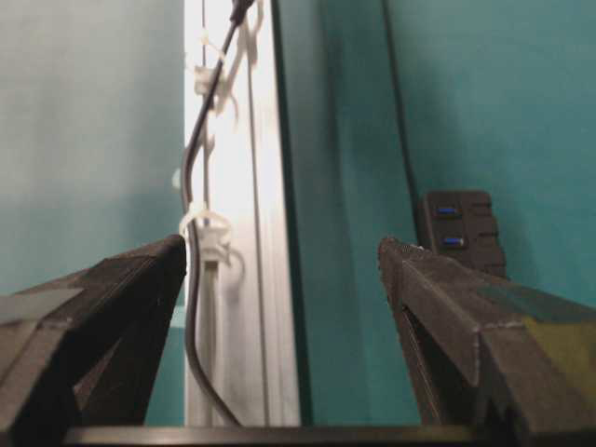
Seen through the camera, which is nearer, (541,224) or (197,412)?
(197,412)

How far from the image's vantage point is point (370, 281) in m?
0.387

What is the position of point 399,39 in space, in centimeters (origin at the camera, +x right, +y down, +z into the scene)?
(8.2, -15.0, 47.2)

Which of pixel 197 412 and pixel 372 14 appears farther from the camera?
pixel 372 14

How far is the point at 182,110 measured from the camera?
433 millimetres

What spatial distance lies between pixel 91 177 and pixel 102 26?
0.129 meters

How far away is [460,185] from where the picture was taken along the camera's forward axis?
42.3cm

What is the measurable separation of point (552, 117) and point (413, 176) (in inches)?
4.84

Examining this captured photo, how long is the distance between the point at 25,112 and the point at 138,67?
0.280ft

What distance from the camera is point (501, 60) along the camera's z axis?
0.471 m

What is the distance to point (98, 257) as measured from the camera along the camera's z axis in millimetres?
384

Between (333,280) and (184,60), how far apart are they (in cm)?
20.1

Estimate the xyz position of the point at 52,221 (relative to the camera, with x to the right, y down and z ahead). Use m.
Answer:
(-0.157, -0.007, 0.393)

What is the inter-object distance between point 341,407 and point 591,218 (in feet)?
0.730

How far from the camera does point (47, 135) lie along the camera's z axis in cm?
41.9

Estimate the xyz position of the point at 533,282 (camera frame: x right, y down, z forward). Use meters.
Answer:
(0.157, 0.033, 0.398)

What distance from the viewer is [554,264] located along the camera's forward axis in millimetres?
404

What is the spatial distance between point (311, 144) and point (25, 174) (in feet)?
0.639

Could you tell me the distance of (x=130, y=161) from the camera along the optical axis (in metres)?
0.415

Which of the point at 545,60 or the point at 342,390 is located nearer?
the point at 342,390

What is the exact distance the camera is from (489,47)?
47.6 cm
